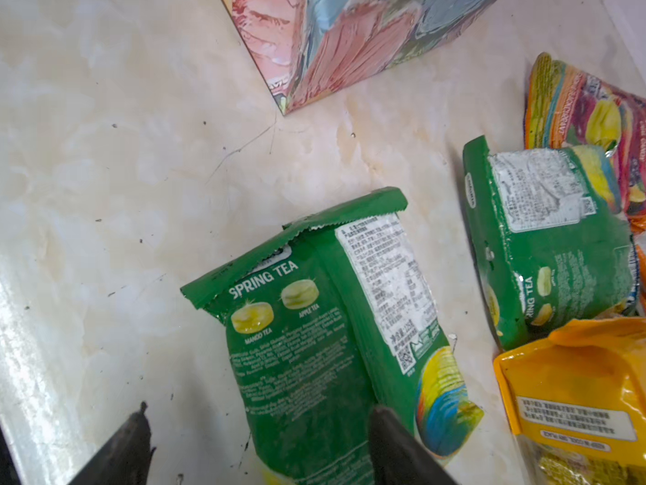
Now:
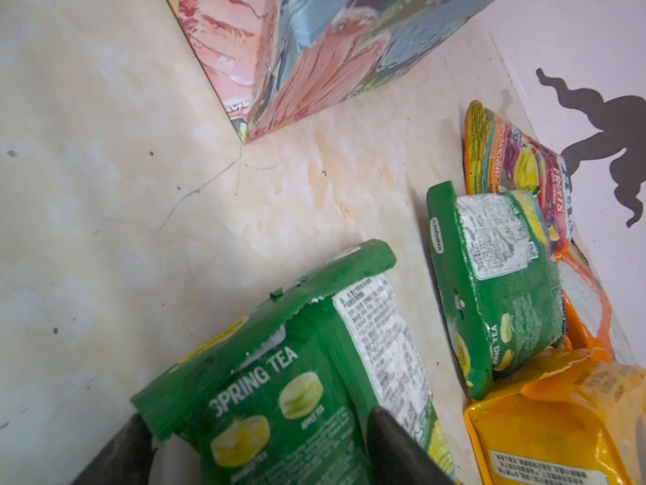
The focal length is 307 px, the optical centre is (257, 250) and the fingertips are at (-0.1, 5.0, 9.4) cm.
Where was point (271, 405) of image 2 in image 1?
[274, 297]
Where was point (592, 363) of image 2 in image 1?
out of view
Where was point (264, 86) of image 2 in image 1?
[297, 64]
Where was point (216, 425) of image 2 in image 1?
[233, 304]
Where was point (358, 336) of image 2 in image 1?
[355, 260]
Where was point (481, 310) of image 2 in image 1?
[511, 259]
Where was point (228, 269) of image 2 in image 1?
[261, 211]
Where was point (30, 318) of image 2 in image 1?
[126, 231]
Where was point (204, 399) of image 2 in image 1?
[225, 287]
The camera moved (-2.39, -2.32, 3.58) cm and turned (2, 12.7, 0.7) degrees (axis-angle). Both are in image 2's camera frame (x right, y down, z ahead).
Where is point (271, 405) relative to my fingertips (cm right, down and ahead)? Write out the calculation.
Same point in image 1: (274, 297)
Lens distortion: small
With the camera's turn undone = (274, 297) rotated by (-2, -12.7, -0.7) degrees = (206, 309)
Disparity in y = 309 − 405 = -96 px
Pixels from centre = 309 − 250 = 59 px
Depth = (focal length × move down − pixels from centre × move ahead) ÷ disparity = (307 × (-2.32) − 59 × 3.58) ÷ (-96) = (-712.24 − 211.22) ÷ (-96) = -923.46 ÷ (-96) = 9.6 cm
Right of the camera ≈ 0.4 cm
Down from the camera ≈ 4.6 cm
From the fingertips = (right, down, depth) − fingertips = (0.4, 4.6, 9.6) − (-0.1, 5.0, 9.4) = (0.5, -0.4, 0.2) cm
Between the fingers? yes
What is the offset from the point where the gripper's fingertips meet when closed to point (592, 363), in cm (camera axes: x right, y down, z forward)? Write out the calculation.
Same point in image 1: out of view, so can't triangulate
Estimated depth ≈ 21.5 cm
Right of the camera ≈ 23.6 cm
Down from the camera ≈ 7.4 cm
From the fingertips = (right, down, depth) − fingertips = (23.6, 7.4, 21.5) − (-0.1, 5.0, 9.4) = (23.7, 2.4, 12.1) cm
Between the fingers? no
